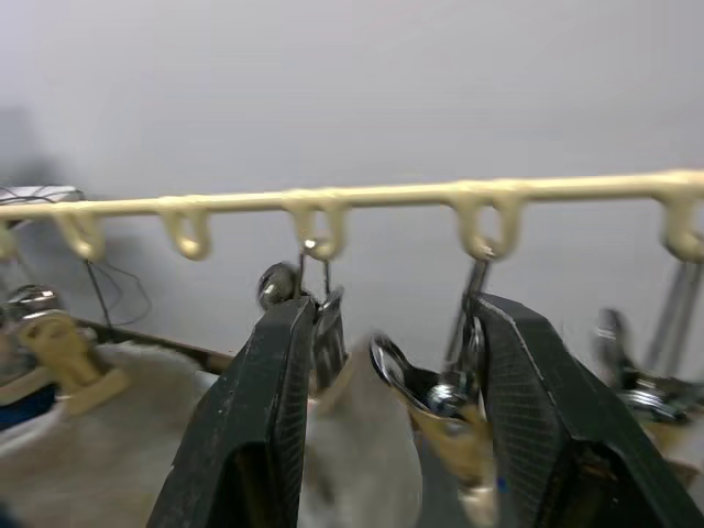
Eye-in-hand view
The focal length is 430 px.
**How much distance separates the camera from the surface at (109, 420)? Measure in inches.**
6.3 in, roughly.

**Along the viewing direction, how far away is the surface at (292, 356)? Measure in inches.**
About 3.0 in from the camera.

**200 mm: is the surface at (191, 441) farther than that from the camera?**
no

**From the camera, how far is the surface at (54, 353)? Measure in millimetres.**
Around 148 mm.

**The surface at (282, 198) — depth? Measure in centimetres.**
That's 14.3 cm.

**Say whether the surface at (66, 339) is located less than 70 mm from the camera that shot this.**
no

